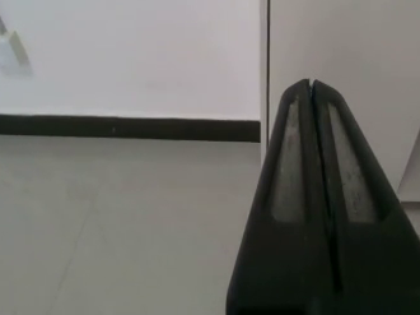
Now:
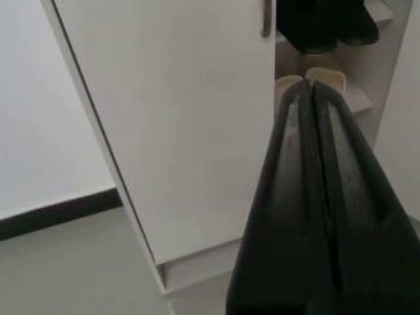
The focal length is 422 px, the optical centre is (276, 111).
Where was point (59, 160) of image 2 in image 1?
[210, 77]
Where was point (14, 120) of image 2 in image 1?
[186, 26]
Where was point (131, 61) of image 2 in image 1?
out of view
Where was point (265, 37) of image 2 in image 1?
out of view
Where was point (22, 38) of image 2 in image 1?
out of view
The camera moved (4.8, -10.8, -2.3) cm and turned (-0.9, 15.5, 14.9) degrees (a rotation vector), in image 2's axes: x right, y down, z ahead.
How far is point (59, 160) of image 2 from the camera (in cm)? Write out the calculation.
In image 1: (210, 77)
Lens distortion: small
Corrected for the turn = (210, 77) rotated by (0.9, -15.5, -14.9) degrees = (78, 103)
Parallax in y = 103 - 160 = -57 px
Pixels from centre = 103 - 111 = -8 px
Depth = (focal length * move down - pixels from centre * move ahead) / parallax = (422 * (-10.8) - (-8) * (-2.3)) / (-57) = (-4557.6 - 18.4) / (-57) = -4576 / (-57) = 80.3 cm
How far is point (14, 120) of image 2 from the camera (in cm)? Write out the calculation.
In image 1: (186, 26)
Lens distortion: small
Corrected for the turn = (186, 26) rotated by (0.9, -15.5, -14.9) degrees = (34, 54)
Parallax in y = 54 - 120 = -66 px
Pixels from centre = 54 - 111 = -57 px
Depth = (focal length * move down - pixels from centre * move ahead) / parallax = (422 * (-10.8) - (-57) * (-2.3)) / (-66) = (-4557.6 - 131.1) / (-66) = -4688.7 / (-66) = 71.0 cm
